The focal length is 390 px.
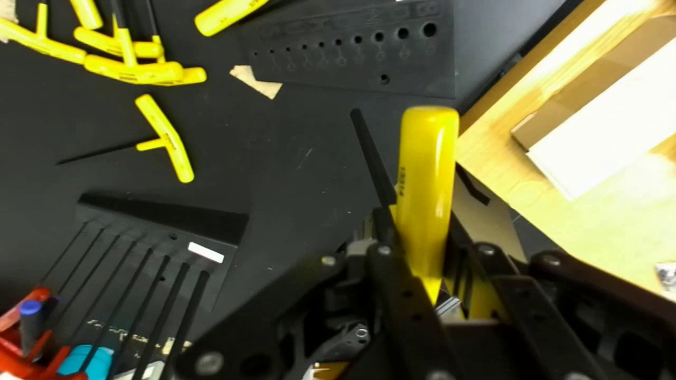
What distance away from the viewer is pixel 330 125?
426 millimetres

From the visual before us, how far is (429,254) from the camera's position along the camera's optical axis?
0.470 feet

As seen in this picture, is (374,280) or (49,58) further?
(49,58)

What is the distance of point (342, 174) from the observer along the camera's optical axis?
0.460m

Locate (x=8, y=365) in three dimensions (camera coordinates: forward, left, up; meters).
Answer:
(0.545, 0.467, -0.245)

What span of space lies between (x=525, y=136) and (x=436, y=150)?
28.6 cm

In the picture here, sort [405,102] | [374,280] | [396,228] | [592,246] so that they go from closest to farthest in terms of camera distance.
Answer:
[374,280] → [396,228] → [405,102] → [592,246]

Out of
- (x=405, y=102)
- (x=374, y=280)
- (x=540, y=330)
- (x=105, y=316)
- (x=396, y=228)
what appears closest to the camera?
(x=540, y=330)

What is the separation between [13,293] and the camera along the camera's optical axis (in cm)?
56.6

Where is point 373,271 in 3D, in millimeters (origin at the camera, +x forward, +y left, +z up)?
(114, -10, -24)

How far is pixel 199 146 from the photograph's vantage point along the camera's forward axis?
1.432 ft

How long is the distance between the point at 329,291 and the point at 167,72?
1.009ft

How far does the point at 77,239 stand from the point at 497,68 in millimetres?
544

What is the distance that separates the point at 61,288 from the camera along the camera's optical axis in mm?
528

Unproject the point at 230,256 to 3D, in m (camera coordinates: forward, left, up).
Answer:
(0.465, 0.133, -0.079)

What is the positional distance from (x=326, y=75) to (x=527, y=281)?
0.290 m

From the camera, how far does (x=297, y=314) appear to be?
9.9cm

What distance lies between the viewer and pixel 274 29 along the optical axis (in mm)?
344

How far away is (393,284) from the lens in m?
0.101

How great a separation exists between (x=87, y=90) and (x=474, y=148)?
404 mm

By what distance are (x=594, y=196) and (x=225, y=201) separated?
43.2cm

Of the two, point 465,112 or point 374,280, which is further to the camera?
point 465,112
